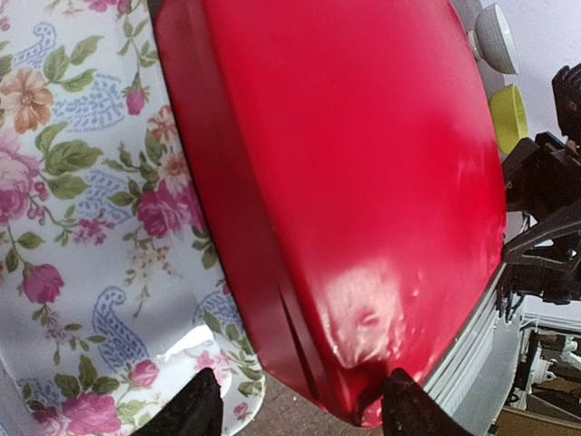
1. Which vertical edge of the frame is not the closest one to the floral tray at pixel (118, 306), right or left?
right
2. Which side of centre, left or right, is the only one the part of the floral tray at pixel (118, 306) is absent from?
right
